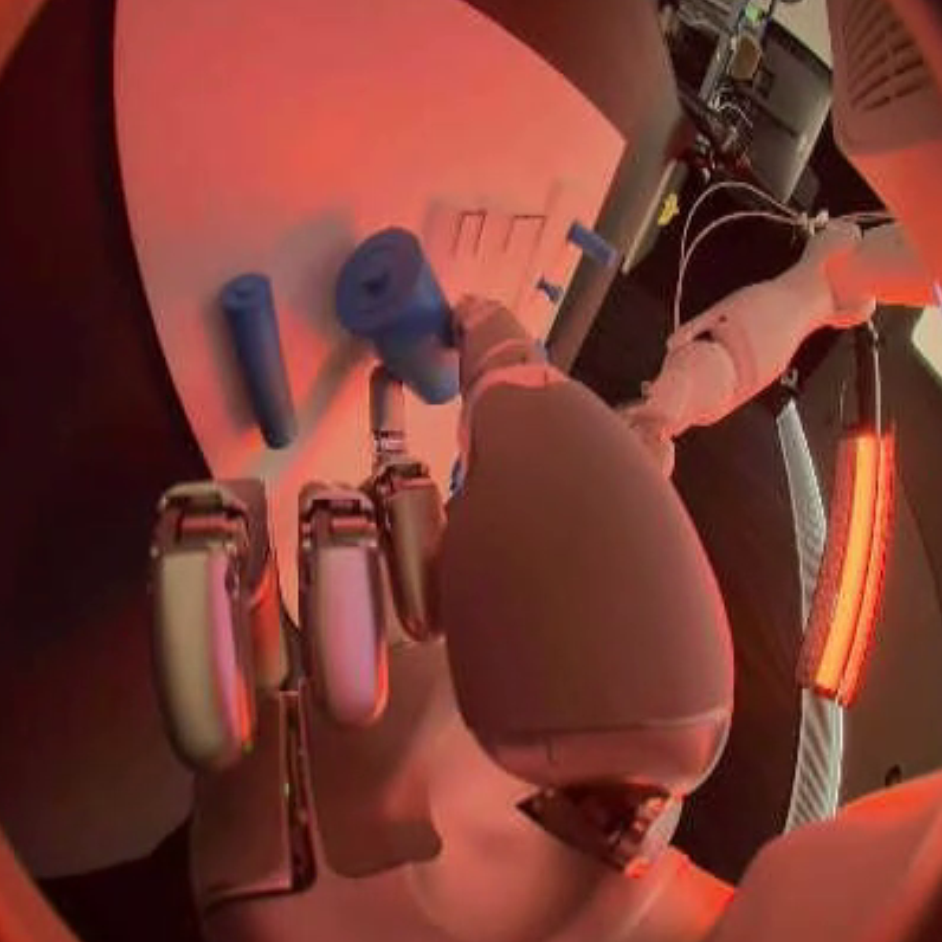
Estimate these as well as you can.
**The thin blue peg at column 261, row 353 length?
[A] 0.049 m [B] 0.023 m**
[A]

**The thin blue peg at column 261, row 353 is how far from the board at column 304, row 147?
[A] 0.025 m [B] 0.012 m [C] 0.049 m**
[C]

